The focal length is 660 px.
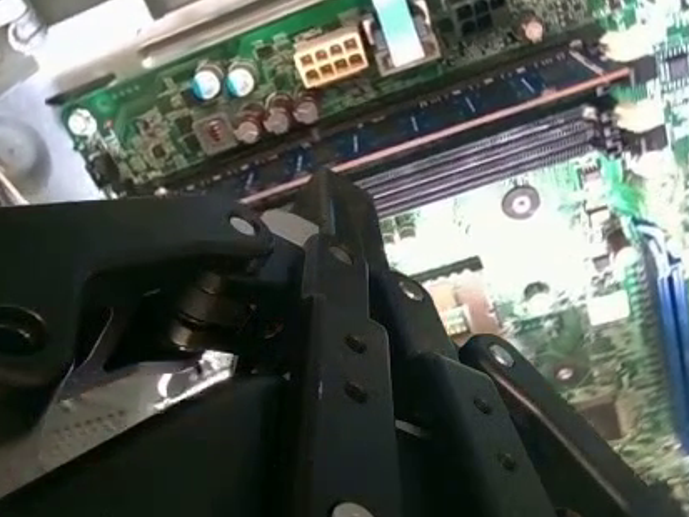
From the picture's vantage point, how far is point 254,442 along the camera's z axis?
7.8 centimetres

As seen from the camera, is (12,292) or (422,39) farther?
(422,39)

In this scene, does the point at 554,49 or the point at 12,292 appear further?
the point at 554,49

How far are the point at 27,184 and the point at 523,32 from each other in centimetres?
16.6

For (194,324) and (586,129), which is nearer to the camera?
(194,324)

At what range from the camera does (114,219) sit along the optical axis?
0.093m

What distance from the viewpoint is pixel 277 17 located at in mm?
182

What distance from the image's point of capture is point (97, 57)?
19.5 centimetres

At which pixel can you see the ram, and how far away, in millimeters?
(447, 114), 171 millimeters

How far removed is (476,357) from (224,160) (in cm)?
11.1

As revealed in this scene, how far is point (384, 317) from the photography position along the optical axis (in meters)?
0.116

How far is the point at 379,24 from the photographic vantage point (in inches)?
6.84

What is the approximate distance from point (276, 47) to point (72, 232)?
0.116 m

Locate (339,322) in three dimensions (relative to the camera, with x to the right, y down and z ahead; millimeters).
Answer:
(-1, 9, 95)

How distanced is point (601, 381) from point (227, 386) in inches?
8.05

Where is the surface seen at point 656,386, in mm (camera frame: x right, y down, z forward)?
(117, 48, 255)

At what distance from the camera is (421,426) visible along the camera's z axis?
3.72 inches

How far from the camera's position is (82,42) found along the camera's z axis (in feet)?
0.621
